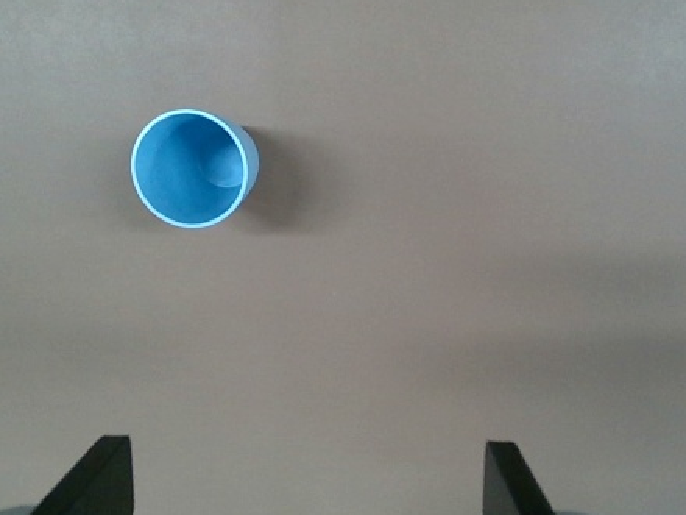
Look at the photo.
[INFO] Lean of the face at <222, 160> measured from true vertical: 85 deg
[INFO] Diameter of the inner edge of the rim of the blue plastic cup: 7.3 centimetres
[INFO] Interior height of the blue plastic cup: 10.3 centimetres
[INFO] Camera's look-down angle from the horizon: 77 deg
